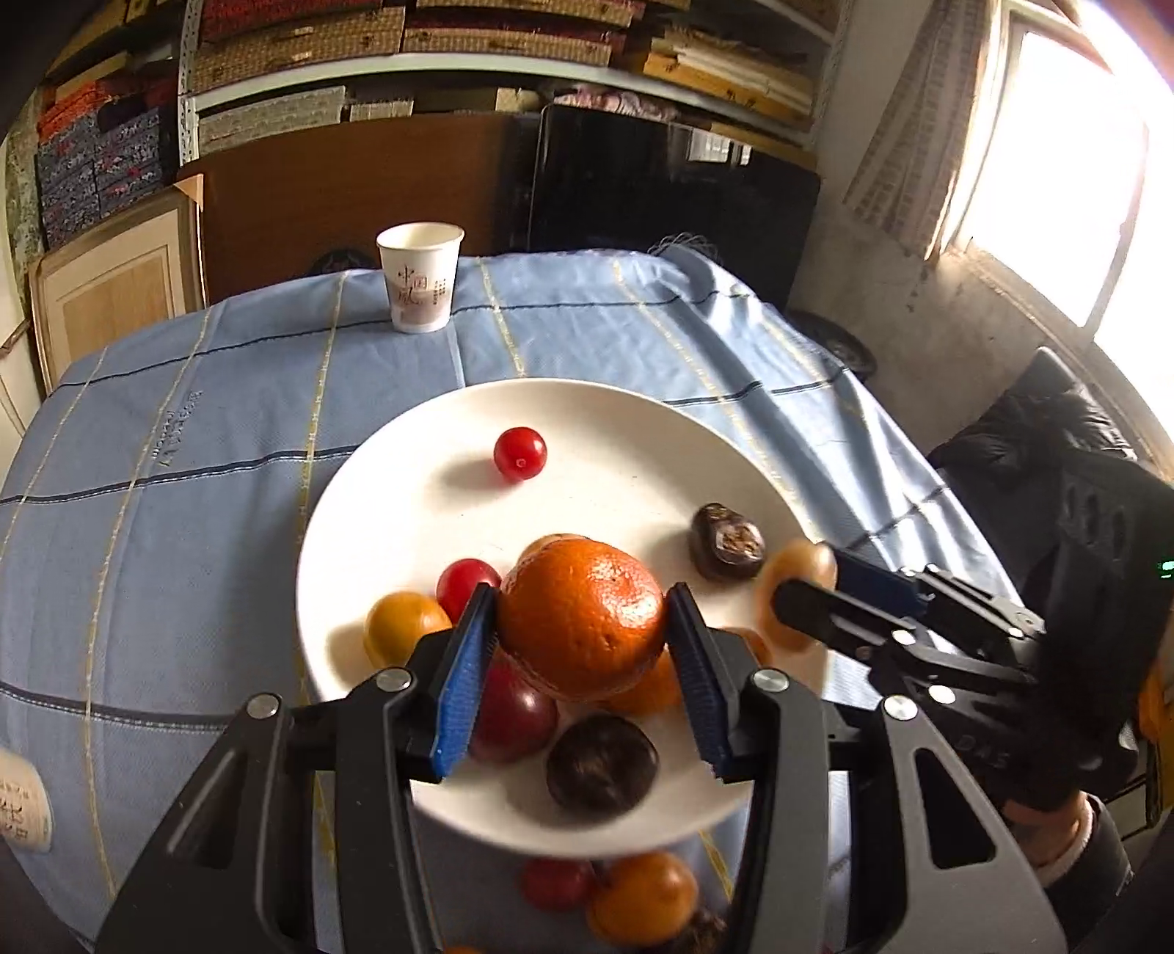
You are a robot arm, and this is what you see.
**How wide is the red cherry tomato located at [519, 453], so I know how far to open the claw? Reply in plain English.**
About 30 millimetres across.

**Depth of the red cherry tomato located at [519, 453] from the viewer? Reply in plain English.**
Roughly 239 millimetres from the viewpoint.

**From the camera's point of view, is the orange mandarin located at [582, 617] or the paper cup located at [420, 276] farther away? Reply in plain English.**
The paper cup lies farther out.

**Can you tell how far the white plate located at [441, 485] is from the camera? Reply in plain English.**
Roughly 240 millimetres.

